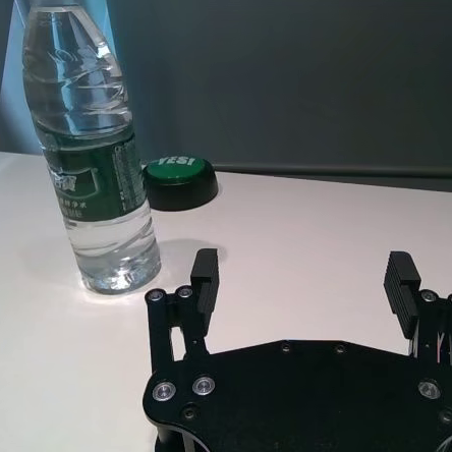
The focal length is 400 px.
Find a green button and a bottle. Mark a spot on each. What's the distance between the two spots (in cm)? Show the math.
Green button: pixel (175, 169), depth ≈ 42.9 cm
Bottle: pixel (75, 95), depth ≈ 23.7 cm
Difference across the image ≈ 2.7 cm
Depth difference = 42.9 − 23.7 = 19.2 cm
Distance = √(difference across the image² + depth difference²) = √(2.7² + 19.2²) = 19.4 cm
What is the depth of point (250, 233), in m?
0.387
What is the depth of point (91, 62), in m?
0.238
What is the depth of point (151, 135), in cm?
105.2
